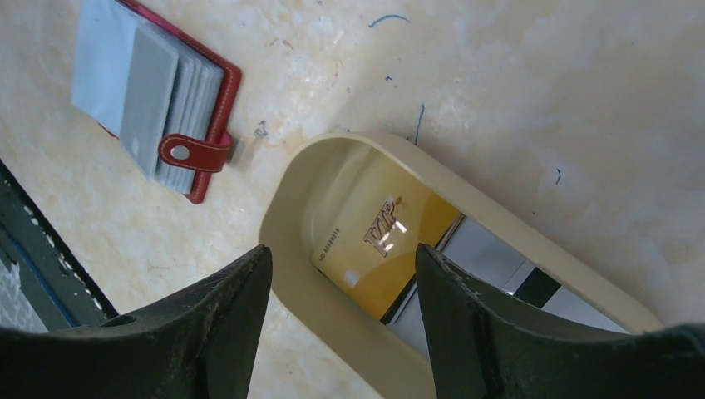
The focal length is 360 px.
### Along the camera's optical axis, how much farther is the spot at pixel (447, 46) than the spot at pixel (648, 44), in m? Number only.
0.032

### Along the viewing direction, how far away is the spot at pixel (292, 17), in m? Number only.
0.197

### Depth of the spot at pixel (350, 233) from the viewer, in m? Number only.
0.196

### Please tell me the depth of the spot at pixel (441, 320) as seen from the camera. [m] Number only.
0.109

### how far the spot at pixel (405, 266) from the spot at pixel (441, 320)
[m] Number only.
0.077

